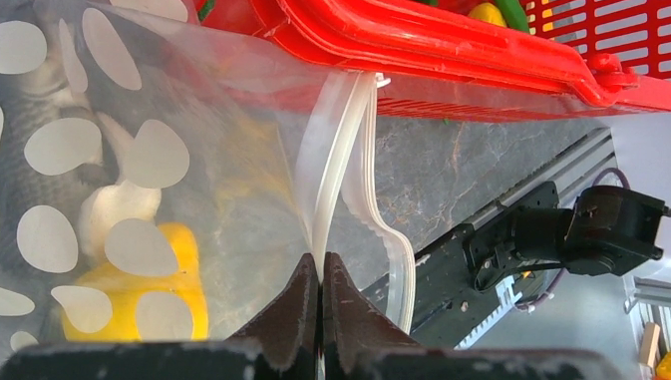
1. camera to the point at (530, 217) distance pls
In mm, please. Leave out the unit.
505
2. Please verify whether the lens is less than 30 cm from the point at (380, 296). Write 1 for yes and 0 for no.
0
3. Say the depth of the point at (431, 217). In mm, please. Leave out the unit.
459
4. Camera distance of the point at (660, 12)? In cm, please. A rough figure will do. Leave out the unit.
39
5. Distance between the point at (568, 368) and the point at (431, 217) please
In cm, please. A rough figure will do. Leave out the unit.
44
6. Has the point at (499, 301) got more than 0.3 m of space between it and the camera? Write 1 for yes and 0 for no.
1
